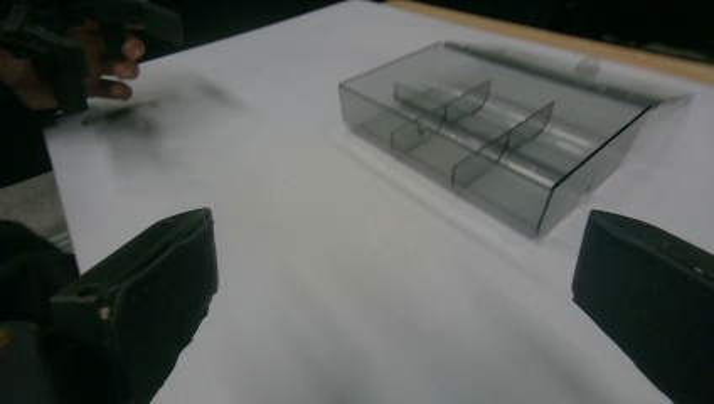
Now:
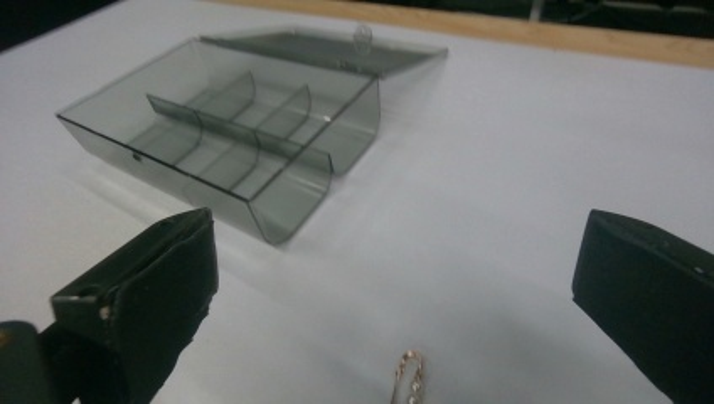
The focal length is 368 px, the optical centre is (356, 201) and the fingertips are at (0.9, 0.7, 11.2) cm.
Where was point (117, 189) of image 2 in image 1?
[364, 155]
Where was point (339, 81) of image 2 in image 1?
[592, 104]
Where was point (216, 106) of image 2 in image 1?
[456, 104]
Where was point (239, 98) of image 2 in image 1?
[472, 101]
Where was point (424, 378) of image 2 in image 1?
out of view
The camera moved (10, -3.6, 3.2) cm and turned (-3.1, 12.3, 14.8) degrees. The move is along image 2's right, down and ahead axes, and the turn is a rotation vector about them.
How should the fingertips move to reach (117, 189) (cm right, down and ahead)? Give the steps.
In image 1: (364, 155)
Lens distortion: small
With the camera's turn undone = (364, 155) rotated by (3.1, -12.3, -14.8) degrees = (270, 143)
Shift in x = 270 - 117 = 153 px
Pixels from centre = 270 - 356 = -86 px
Depth = (focal length * move right - pixels from centre * move ahead) / shift = (368 * 10 - (-86) * 3.2) / 153 = (3680 - (-275.2)) / 153 = 3955.2 / 153 = 25.9 cm
Right of the camera ≈ -17.0 cm
Down from the camera ≈ -0.9 cm
Offset = (right, down, depth) - fingertips = (-17.0, -0.9, 25.9) - (0.9, 0.7, 11.2) = (-17.9, -1.6, 14.7) cm
Is that point where the fingertips would close? no
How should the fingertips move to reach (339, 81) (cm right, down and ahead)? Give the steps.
In image 1: (592, 104)
Lens distortion: small
With the camera's turn undone = (592, 104) rotated by (3.1, -12.3, -14.8) degrees = (465, 50)
Shift in x = 465 - 339 = 126 px
Pixels from centre = 465 - 356 = 109 px
Depth = (focal length * move right - pixels from centre * move ahead) / shift = (368 * 10 - 109 * 3.2) / 126 = (3680 - 348.8) / 126 = 3331.2 / 126 = 26.4 cm
Right of the camera = (x - centre x) * depth / focal length = (339 - 356) * 26.4 / 368 = -1.2 cm
Down from the camera = (y - centre y) * depth / focal length = (81 - 201) * 26.4 / 368 = -8.6 cm
Offset = (right, down, depth) - fingertips = (-1.2, -8.6, 26.4) - (0.9, 0.7, 11.2) = (-2.1, -9.3, 15.2) cm
Is that point where the fingertips would close? no
